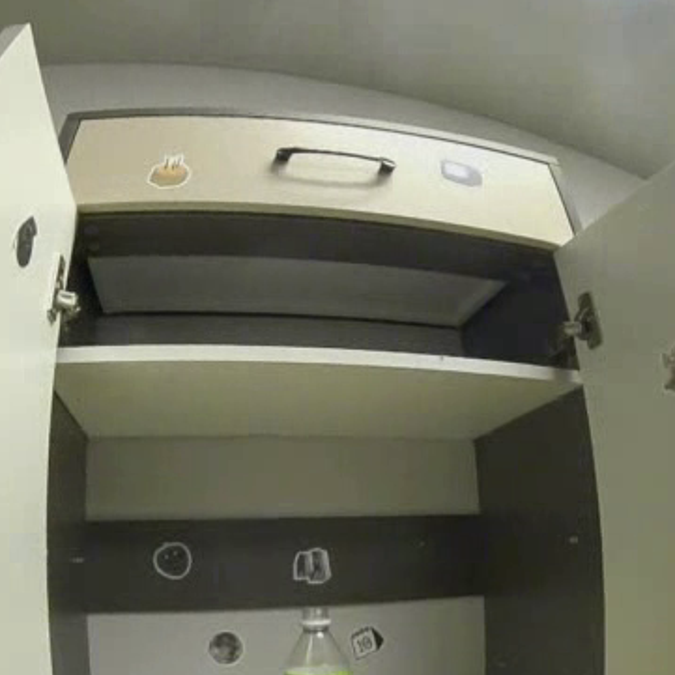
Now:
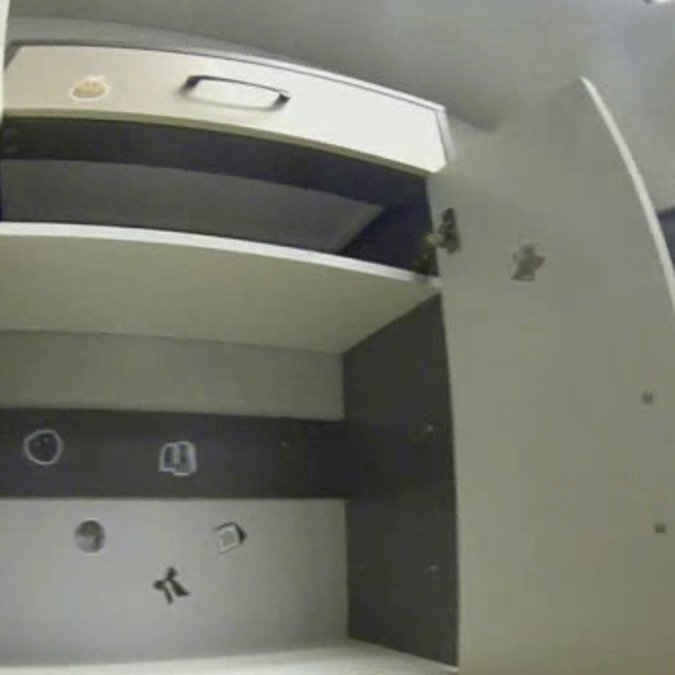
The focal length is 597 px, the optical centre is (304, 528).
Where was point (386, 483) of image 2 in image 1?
[525, 577]
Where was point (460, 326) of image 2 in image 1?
[603, 418]
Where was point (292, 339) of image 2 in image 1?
[420, 430]
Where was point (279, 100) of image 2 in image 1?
[381, 171]
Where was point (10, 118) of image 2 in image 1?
[86, 215]
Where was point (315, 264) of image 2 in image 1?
[442, 370]
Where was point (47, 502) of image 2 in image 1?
[180, 615]
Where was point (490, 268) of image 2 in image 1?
[638, 370]
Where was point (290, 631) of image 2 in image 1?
out of view
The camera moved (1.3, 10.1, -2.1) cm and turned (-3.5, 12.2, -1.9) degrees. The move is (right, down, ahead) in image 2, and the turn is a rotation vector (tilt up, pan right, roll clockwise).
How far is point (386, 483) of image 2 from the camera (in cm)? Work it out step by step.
Match in image 1: (525, 577)
Lens distortion: too large to triangulate
Estimated depth: about 71.1 cm
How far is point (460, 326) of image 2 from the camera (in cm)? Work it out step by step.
Match in image 1: (603, 418)
Lens distortion: too large to triangulate
Estimated depth: about 53.6 cm
